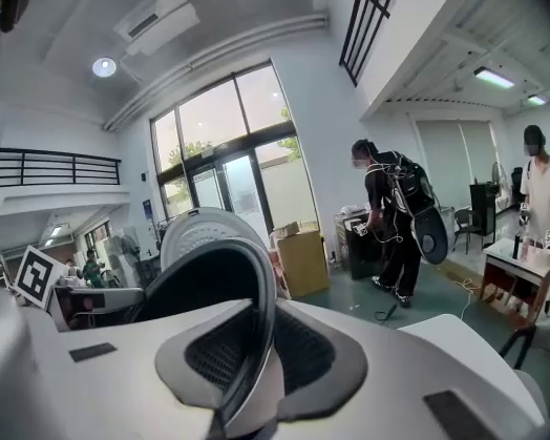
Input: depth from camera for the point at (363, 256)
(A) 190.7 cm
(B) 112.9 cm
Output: (A) 190.7 cm
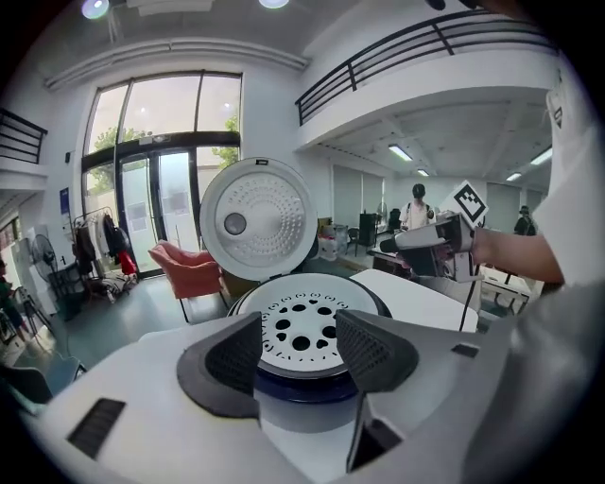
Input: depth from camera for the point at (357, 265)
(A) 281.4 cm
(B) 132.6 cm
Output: (A) 281.4 cm
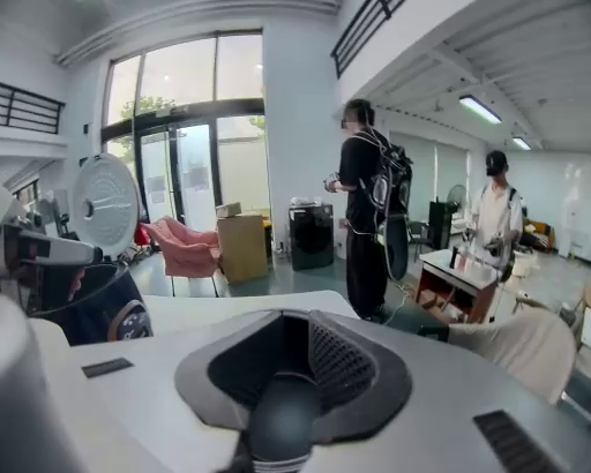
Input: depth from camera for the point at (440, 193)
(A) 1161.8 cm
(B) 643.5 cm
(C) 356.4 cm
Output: (C) 356.4 cm
